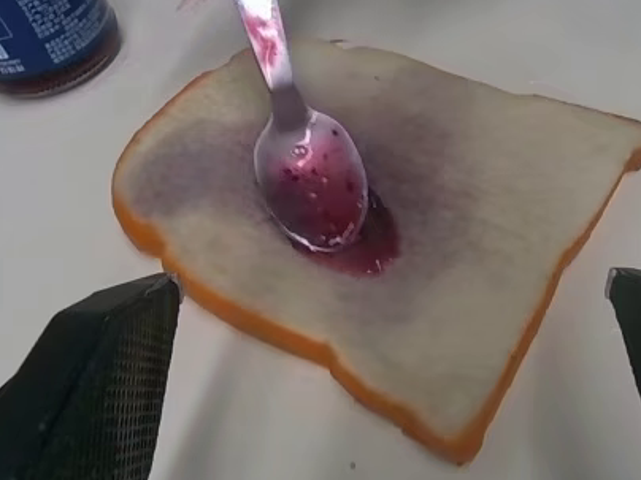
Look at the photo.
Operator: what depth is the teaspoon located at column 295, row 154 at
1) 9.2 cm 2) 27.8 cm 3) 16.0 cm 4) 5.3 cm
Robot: 3
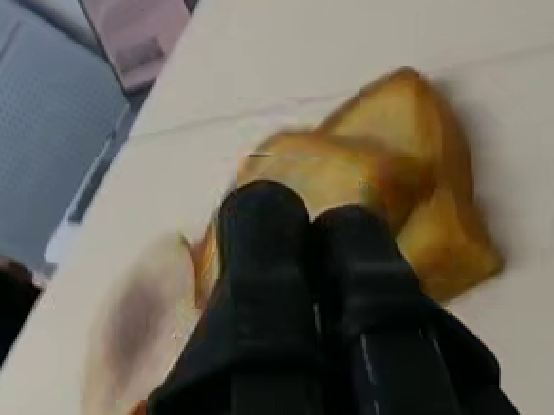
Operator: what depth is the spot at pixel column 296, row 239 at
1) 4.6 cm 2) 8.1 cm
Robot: 2
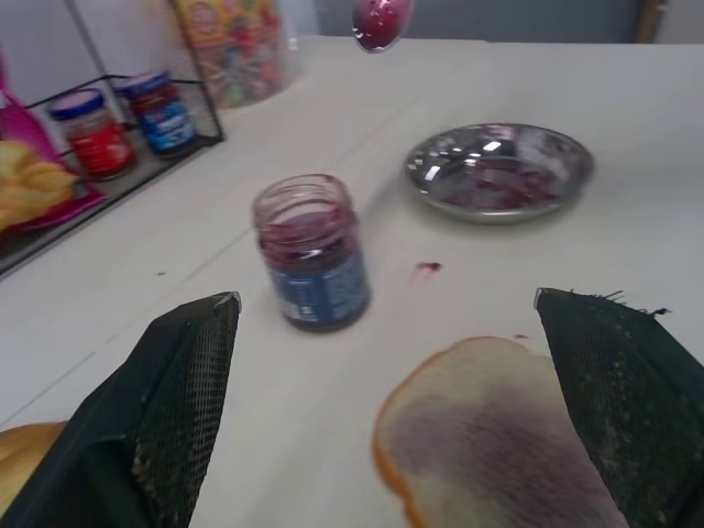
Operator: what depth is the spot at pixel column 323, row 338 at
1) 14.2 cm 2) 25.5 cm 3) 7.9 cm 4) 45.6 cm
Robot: 2
